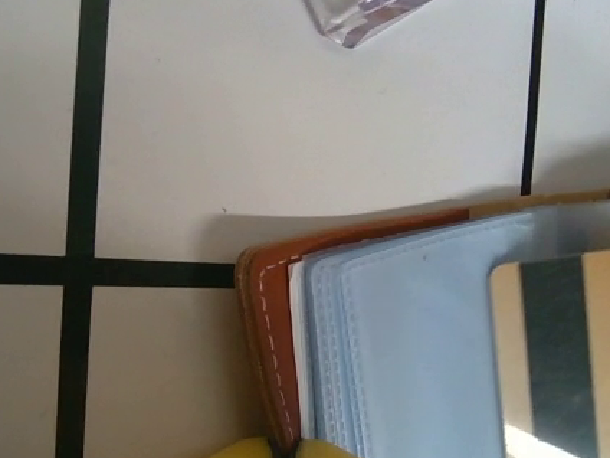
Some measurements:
<question>Give the 3D distance separating pixel (553, 110) and pixel (253, 424). Give it in centimeters.</question>
<answer>Straight line: 10 cm.</answer>
<question>Is pixel (340, 406) less than 4 cm from the camera? True or false?</question>
<answer>false</answer>
<question>I'd like to know which is nearer the camera: pixel (553, 110) or pixel (446, 359).</question>
<answer>Should be pixel (446, 359).</answer>
<question>Depth estimate for pixel (314, 283), please. Give it in centimeters.</question>
<answer>Estimated at 9 cm.</answer>
<question>Camera-to-pixel (282, 375) range? Give it in centimeters.</question>
<answer>9 cm or so.</answer>
<question>What depth does the camera see pixel (253, 424) at? Give it in centimeters.</question>
<answer>The depth is 9 cm.</answer>
<question>Depth to pixel (407, 88), please. Give it in centimeters.</question>
<answer>It's about 11 cm away.</answer>
<question>how far between pixel (314, 283) and pixel (407, 88)
Give it in centimeters.</question>
<answer>roughly 5 cm</answer>
